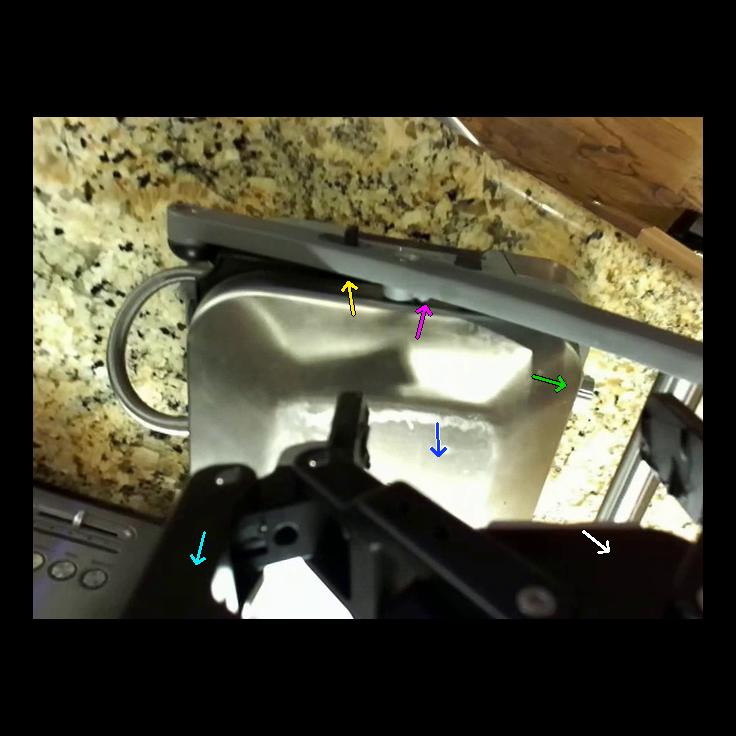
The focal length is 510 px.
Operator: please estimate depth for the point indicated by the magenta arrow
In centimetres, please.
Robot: 26.5cm
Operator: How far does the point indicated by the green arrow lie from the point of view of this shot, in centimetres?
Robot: 28.7cm
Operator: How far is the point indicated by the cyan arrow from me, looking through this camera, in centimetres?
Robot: 8.7cm
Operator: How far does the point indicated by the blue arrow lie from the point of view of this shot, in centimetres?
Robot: 28.8cm
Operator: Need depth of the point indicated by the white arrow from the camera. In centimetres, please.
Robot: 8.7cm
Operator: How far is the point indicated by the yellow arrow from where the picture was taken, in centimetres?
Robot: 27.7cm
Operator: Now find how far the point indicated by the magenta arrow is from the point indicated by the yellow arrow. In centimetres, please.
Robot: 4.4cm
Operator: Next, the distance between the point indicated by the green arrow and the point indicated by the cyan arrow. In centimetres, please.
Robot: 24.6cm
